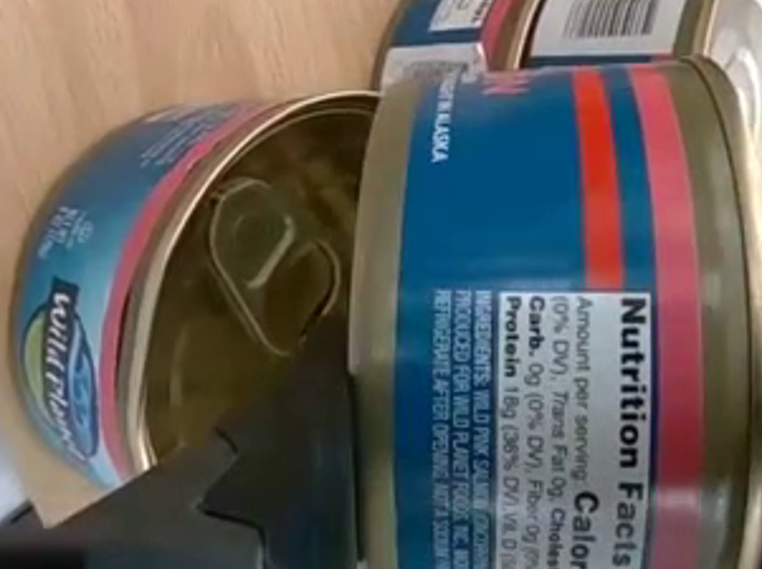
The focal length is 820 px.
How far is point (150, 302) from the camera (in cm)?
11.2
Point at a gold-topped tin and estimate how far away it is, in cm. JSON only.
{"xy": [186, 342], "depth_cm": 11.7}
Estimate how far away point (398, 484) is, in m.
0.089
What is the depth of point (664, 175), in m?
0.090
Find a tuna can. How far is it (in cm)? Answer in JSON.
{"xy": [550, 352], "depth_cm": 8.6}
